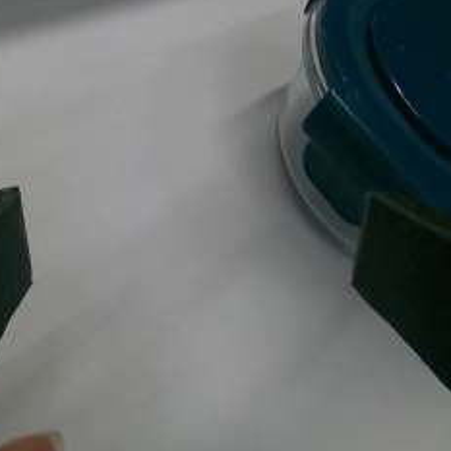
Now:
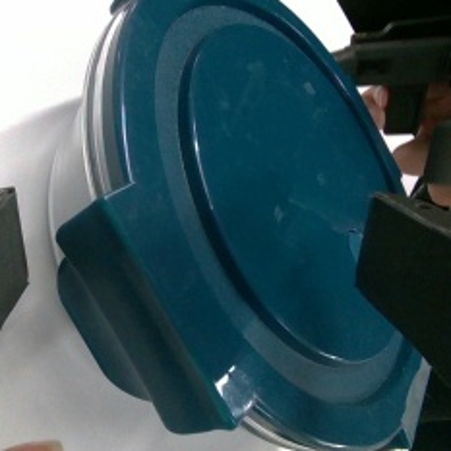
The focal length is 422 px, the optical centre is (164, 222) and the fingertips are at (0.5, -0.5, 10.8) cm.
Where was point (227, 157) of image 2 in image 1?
[405, 60]
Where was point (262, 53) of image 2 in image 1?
[429, 1]
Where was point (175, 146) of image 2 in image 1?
[366, 62]
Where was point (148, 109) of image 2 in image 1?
[346, 46]
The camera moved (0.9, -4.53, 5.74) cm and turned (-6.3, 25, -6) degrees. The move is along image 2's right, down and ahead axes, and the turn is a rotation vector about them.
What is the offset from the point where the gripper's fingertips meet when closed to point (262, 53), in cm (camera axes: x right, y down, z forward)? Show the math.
Same point in image 1: (429, 1)
Lens distortion: small
Corrected for the turn = (429, 1) rotated by (6.3, -25, 6) degrees = (245, -2)
Disparity in y = -2 - 53 = -55 px
Pixels from centre = -2 - 222 = -224 px
Depth = (focal length * move down - pixels from centre * move ahead) / disparity = (422 * (-4.53) - (-224) * 5.74) / (-55) = (-1911.66 - (-1285.76)) / (-55) = -625.9 / (-55) = 11.4 cm
Right of the camera = (x - centre x) * depth / focal length = (262 - 164) * 11.4 / 422 = 2.6 cm
Down from the camera = (y - centre y) * depth / focal length = (53 - 222) * 11.4 / 422 = -4.6 cm
From the fingertips = (right, down, depth) - fingertips = (2.6, -4.6, 11.4) - (0.5, -0.5, 10.8) = (2.1, -4.1, 0.6) cm
Between the fingers? no
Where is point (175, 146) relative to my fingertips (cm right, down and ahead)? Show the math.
Same point in image 1: (366, 62)
Lens distortion: small
Corrected for the turn = (366, 62) rotated by (6.3, -25, 6) degrees = (189, 39)
Disparity in y = 39 - 146 = -107 px
Pixels from centre = 39 - 222 = -183 px
Depth = (focal length * move down - pixels from centre * move ahead) / disparity = (422 * (-4.53) - (-183) * 5.74) / (-107) = (-1911.66 - (-1050.42)) / (-107) = -861.24 / (-107) = 8.0 cm
Right of the camera = (x - centre x) * depth / focal length = (175 - 164) * 8.0 / 422 = 0.2 cm
Down from the camera = (y - centre y) * depth / focal length = (146 - 222) * 8.0 / 422 = -1.4 cm
From the fingertips = (right, down, depth) - fingertips = (0.2, -1.4, 8.0) - (0.5, -0.5, 10.8) = (-0.3, -0.9, -2.8) cm
Between the fingers? maybe
